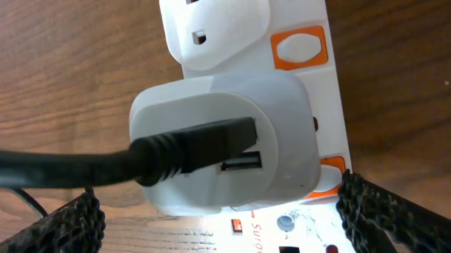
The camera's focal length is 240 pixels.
| measured fingertip distance to the white adapter @ (188, 102) (inches) | 1.8 |
